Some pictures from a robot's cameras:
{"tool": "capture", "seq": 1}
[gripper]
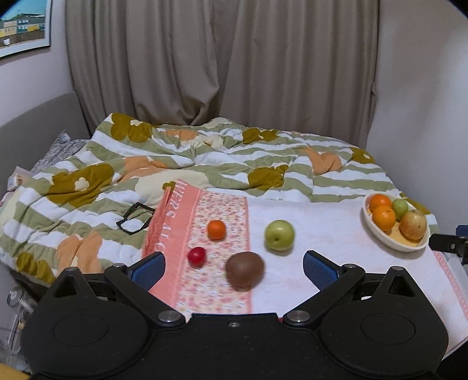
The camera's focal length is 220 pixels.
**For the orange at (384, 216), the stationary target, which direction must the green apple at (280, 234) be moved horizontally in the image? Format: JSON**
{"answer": "right"}

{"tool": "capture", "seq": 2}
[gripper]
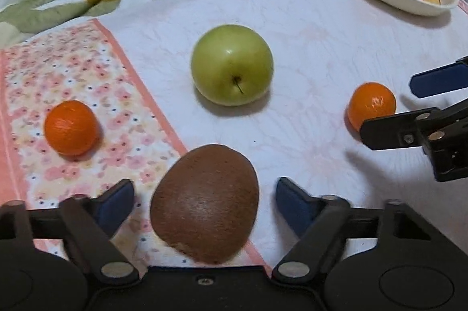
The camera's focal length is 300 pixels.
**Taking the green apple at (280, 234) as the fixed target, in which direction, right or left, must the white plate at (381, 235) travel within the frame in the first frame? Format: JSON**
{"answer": "left"}

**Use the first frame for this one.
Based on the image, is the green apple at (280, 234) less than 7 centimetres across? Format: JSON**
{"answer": true}

